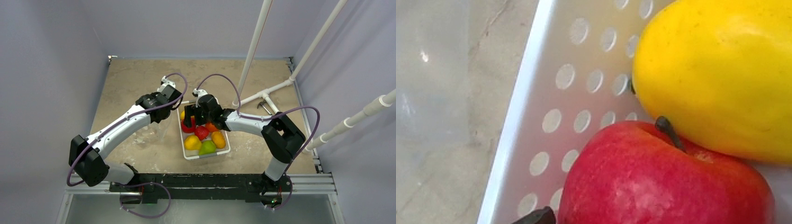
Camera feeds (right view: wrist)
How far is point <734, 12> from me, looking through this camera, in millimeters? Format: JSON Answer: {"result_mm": 140}
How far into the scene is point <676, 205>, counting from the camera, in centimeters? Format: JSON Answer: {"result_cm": 13.3}
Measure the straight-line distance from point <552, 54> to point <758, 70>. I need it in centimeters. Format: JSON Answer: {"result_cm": 6.2}
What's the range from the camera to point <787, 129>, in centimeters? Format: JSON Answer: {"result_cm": 13.7}
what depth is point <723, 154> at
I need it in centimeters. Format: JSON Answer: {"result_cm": 15.9}
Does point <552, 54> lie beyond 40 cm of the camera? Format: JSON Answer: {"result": false}
